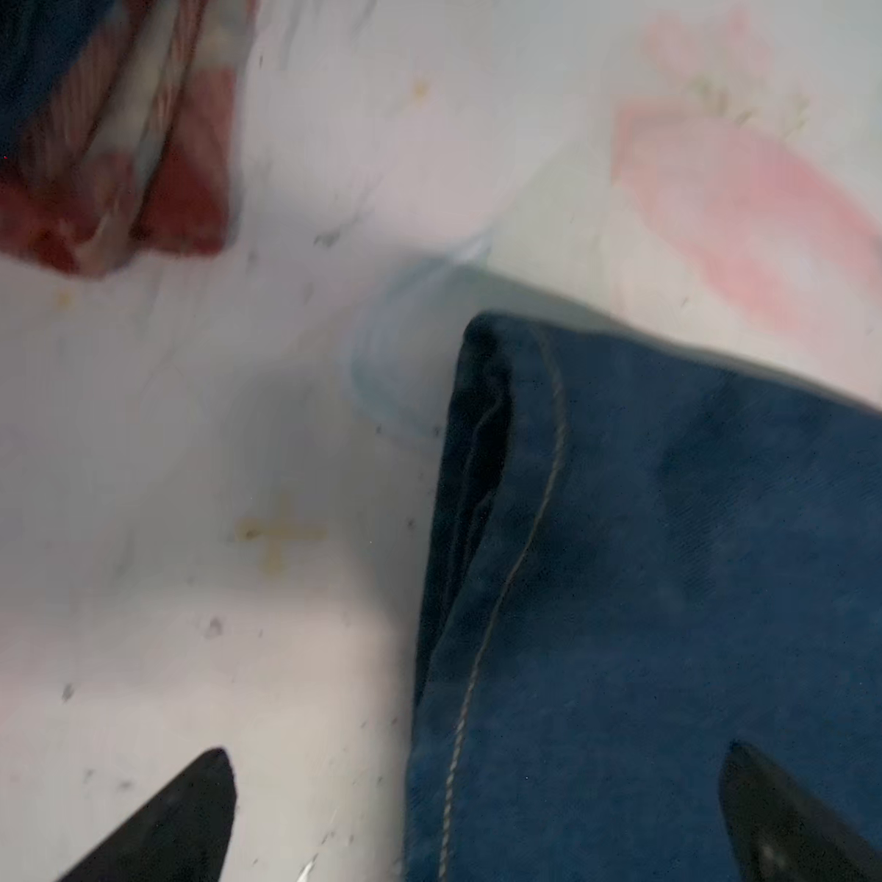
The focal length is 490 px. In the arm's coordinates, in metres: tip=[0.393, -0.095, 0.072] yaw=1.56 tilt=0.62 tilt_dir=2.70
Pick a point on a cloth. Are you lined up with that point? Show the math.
Cloth: at (720, 558)
Going straight down, the gripper lands at: (414, 677)
Gap right in the picture ~ 0.102 m
Gap up in the picture ~ 0.031 m
Picture right, in the arm's axes = (cos(yaw), sin(yaw)) = (cos(1.56), sin(1.56)) = (0.011, 1.000)
Picture up, in the arm's axes = (-sin(yaw), cos(yaw)) = (-1.000, 0.011)
Move = gap right * picture right + gap up * picture up = 0.102 * (0.011, 1.000) + 0.031 * (-1.000, 0.011) = (-0.030, 0.102) m
New position = tip + move = (0.393, -0.095) + (-0.030, 0.102) = (0.363, 0.007) m
Length of the move = sqrt((-0.030)**2 + 0.102**2) = 0.106 m
Lined up (within 0.02 m)? 0.106 >= 0.02, so no
